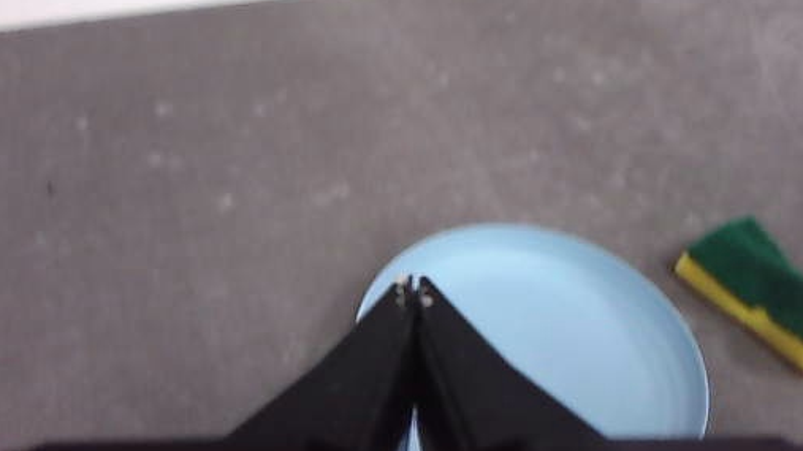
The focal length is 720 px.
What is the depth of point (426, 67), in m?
0.725
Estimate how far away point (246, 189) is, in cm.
55.6
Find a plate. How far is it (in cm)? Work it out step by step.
Pixel: (564, 309)
Endpoints: (407, 249), (708, 390)
Span in the image = sqrt((708 - 407)^2 + (390 - 249)^2) = 332 px
Actual span: about 19.5 cm
Depth = focal length * actual span / span in the image = 720 * 19.5 / 332 = 42.3 cm
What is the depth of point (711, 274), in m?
0.475
